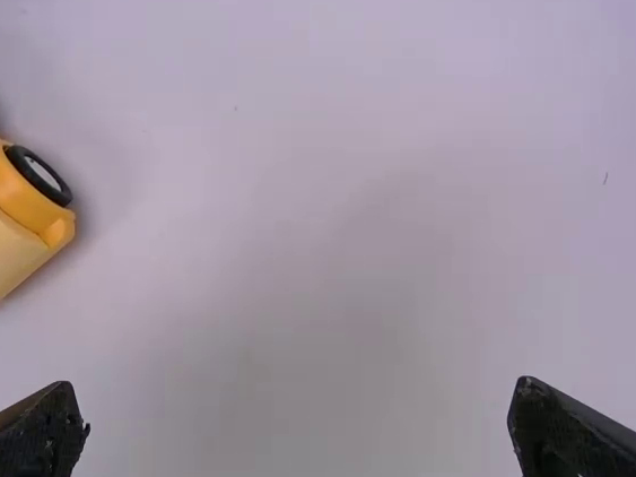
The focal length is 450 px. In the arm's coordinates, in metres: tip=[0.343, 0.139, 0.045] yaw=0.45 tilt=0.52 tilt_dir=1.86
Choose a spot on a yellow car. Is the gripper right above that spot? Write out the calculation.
Yellow car: pixel (1, 217)
Going straight down, the gripper lands at: (278, 343)
Offset right in the picture ≈ -0.086 m
Offset up in the picture ≈ 0.046 m
Picture right, in the arm's axes = (cos(yaw), sin(yaw)) = (cos(0.45), sin(0.45)) = (0.900, 0.435)
Picture up, in the arm's axes = (-sin(yaw), cos(yaw)) = (-0.435, 0.900)
Move = offset right × picture right + offset up × picture up = -0.086 × (0.900, 0.435) + 0.046 × (-0.435, 0.900) = (-0.097, 0.004) m
Target = tip + move = (0.343, 0.139) + (-0.097, 0.004) = (0.246, 0.143) m
Distance to move = √((-0.097)² + 0.004²) = 0.097 m
Lined up (within 0.02 m)? 0.097 ≥ 0.02, so no
